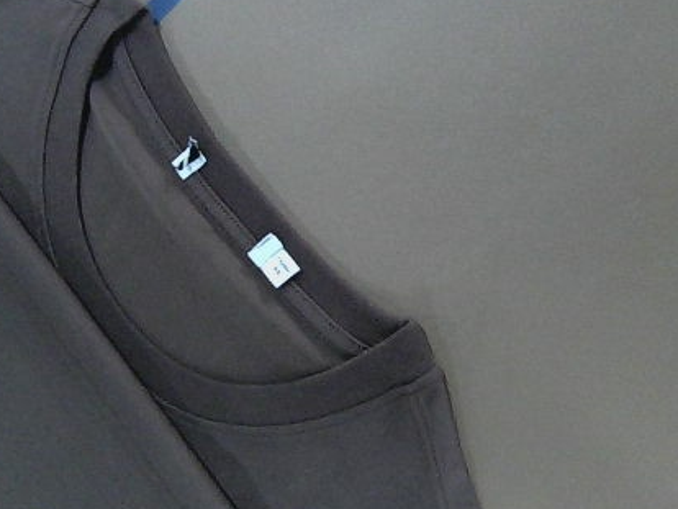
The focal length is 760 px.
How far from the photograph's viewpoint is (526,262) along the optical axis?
0.901 ft

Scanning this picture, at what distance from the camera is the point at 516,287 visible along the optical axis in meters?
0.28

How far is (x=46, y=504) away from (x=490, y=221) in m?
0.23

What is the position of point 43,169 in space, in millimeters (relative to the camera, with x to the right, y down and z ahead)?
(-128, -37, 324)

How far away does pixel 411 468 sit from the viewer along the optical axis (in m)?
0.29

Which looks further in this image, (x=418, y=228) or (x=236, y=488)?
(x=236, y=488)

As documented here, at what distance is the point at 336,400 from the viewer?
294 mm

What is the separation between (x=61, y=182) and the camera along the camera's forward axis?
1.059ft

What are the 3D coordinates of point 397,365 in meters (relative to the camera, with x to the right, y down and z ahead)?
(0.022, 0.042, 0.284)

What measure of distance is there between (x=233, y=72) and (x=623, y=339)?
0.585 ft

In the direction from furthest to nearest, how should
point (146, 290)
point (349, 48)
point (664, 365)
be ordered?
point (146, 290), point (349, 48), point (664, 365)

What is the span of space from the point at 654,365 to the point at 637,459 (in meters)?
0.03

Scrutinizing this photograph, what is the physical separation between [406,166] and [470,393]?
8.8cm

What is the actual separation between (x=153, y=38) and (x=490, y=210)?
153mm

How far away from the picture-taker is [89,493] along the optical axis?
12.81 inches

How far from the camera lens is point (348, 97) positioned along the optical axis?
290 millimetres

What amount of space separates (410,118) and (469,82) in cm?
2.5

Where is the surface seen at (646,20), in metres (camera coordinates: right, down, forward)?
(0.105, -0.080, 0.261)

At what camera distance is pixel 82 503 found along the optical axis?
32.6cm

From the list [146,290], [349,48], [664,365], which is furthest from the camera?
[146,290]

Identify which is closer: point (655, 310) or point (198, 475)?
point (655, 310)

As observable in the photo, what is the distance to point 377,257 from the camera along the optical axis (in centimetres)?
28.9

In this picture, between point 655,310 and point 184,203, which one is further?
point 184,203
